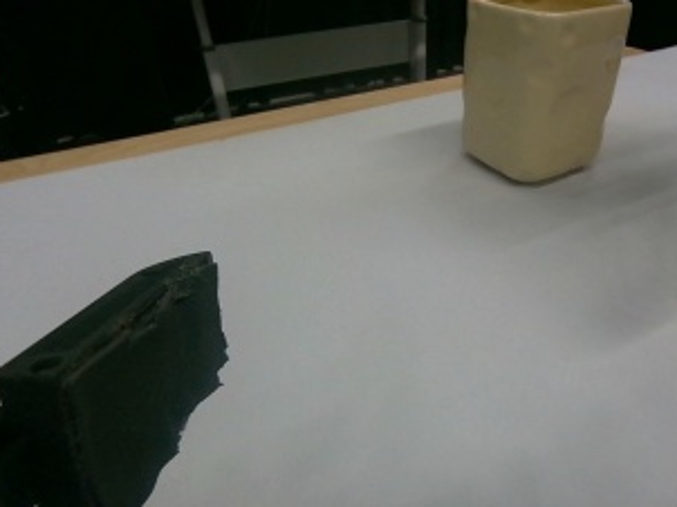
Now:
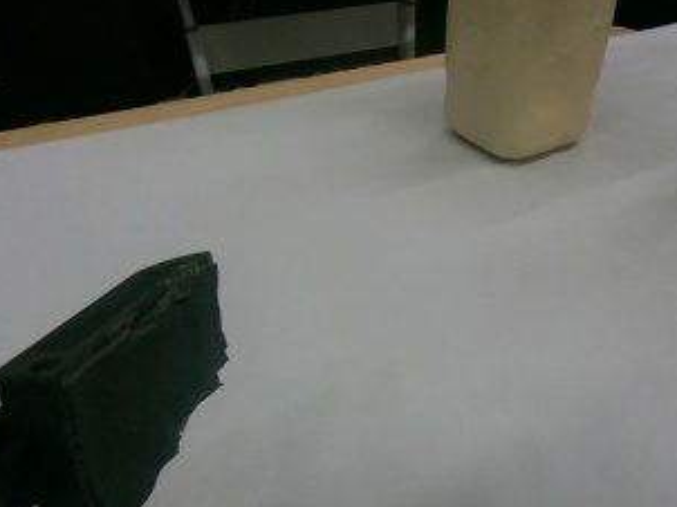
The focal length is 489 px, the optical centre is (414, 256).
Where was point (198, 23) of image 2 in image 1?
[215, 42]
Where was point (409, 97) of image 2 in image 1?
[426, 120]
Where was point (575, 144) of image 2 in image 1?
[588, 167]
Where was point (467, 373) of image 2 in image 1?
[489, 389]
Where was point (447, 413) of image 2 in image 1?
[472, 427]
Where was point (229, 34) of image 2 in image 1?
[245, 52]
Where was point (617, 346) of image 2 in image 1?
[631, 364]
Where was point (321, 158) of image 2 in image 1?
[345, 181]
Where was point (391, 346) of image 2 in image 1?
[417, 363]
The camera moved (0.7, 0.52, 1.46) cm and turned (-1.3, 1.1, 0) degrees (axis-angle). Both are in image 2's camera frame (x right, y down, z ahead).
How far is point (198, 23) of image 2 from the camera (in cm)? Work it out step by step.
Same point in image 1: (215, 42)
Lens distortion: small
With the camera's turn undone = (215, 42) rotated by (1.3, -1.1, 0) degrees = (202, 27)
Parallax in x = 202 − 198 = 4 px, too small to triangulate
Depth by eye ≈ 149.4 cm
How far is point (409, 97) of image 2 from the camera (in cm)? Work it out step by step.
Same point in image 1: (426, 120)
Lens distortion: small
With the camera's turn undone = (426, 120) rotated by (1.3, -1.1, 0) degrees = (417, 108)
Parallax in y = 108 − 97 = 11 px
Pixels from centre = 108 − 256 = -148 px
Depth = (focal length × move down − pixels from centre × move ahead) ÷ parallax = (489 × 0.52 − (-148) × 1.46) ÷ 11 = (254.28 − (-216.08)) ÷ 11 = 470.36 ÷ 11 = 42.8 cm
